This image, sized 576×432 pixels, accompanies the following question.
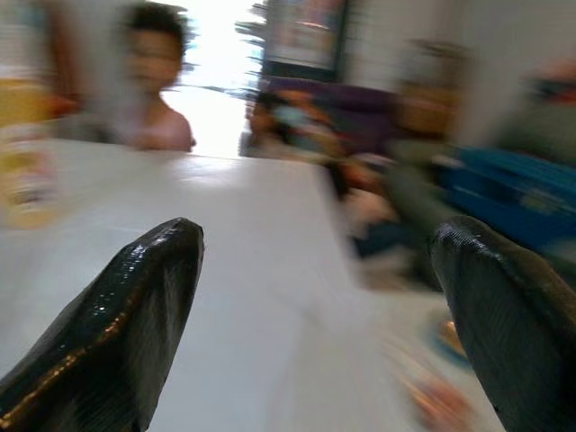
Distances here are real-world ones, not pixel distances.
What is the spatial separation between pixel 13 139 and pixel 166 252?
0.384 metres

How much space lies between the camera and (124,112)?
0.921 m

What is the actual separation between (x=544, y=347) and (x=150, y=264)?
0.071 m

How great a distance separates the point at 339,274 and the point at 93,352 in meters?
0.359

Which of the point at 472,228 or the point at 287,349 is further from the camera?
the point at 287,349

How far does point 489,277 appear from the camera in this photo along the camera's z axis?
0.247ft

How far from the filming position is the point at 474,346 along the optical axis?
8.2 centimetres

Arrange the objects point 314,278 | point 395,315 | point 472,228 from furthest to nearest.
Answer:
1. point 395,315
2. point 314,278
3. point 472,228

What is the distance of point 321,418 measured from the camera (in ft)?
0.759

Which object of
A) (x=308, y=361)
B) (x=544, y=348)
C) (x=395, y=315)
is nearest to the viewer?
(x=544, y=348)

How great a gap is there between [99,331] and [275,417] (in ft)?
0.665

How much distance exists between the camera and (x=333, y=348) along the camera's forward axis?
11.45 inches

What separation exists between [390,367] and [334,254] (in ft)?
0.586

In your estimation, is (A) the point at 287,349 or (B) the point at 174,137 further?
(B) the point at 174,137

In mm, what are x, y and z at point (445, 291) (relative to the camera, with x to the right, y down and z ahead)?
(42, 21, 97)

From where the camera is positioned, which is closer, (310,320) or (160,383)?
(160,383)

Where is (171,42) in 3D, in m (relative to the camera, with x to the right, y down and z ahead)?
(-0.279, -0.406, 0.872)

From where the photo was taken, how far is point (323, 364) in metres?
0.274

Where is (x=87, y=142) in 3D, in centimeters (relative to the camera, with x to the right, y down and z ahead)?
(-45.7, -15.9, 83.1)

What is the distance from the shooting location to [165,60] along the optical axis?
874 mm

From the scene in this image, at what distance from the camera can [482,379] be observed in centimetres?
7.9

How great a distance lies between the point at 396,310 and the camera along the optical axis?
86.2cm

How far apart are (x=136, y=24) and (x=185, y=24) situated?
11.5 cm
